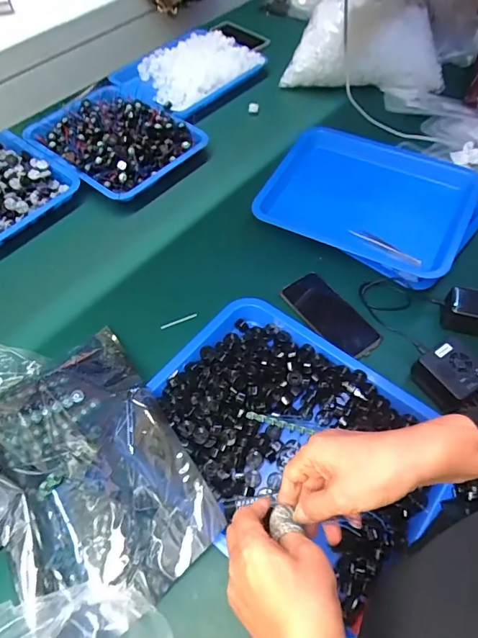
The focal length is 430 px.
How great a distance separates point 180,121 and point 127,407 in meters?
0.588

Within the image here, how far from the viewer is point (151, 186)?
820 millimetres

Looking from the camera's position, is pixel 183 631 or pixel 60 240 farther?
pixel 60 240

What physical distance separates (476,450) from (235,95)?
2.694 feet

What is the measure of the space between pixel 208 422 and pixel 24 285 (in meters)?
0.510

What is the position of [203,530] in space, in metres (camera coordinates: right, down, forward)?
(-0.038, 0.227, 0.459)

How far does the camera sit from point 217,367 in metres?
0.598

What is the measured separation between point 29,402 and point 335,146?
0.655 m

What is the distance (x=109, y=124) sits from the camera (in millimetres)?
841

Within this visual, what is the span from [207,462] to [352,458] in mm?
252

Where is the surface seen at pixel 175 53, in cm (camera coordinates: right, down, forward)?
(-14.5, -60.3, 97.3)

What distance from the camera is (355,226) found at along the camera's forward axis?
77.4 cm

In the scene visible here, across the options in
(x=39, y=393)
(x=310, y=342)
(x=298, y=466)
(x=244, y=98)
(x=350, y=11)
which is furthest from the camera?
(x=244, y=98)

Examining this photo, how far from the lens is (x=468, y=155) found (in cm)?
82.1

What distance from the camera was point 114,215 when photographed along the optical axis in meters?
0.866

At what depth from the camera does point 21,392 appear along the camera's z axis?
1.835ft

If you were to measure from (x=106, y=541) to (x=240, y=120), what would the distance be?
32.19 inches

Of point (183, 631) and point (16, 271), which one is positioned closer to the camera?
point (183, 631)

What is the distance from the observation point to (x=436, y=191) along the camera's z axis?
2.438 ft

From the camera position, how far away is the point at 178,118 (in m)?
0.856

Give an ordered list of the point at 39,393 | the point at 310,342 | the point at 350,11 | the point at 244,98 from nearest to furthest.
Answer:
1. the point at 39,393
2. the point at 310,342
3. the point at 350,11
4. the point at 244,98

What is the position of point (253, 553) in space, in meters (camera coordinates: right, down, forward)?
(0.011, 0.169, 0.308)
